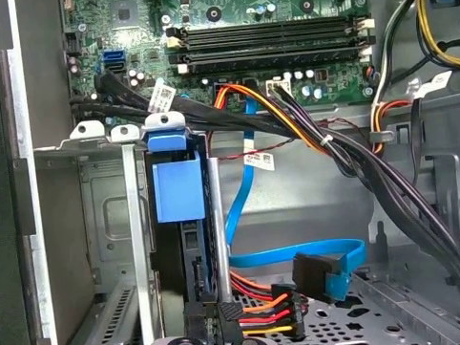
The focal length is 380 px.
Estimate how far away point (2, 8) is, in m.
0.152
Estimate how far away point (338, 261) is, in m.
0.181
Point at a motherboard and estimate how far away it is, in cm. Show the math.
Pixel: (192, 16)
Opposite edges: (63, 23), (365, 23)
Span in pixels = 365 - 63 = 302 px
Real span ≈ 23.6 cm
Distance from the camera = focal length · real span / span in pixels = 380 · 23.6 / 302 = 29.7 cm
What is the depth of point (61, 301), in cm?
22.2
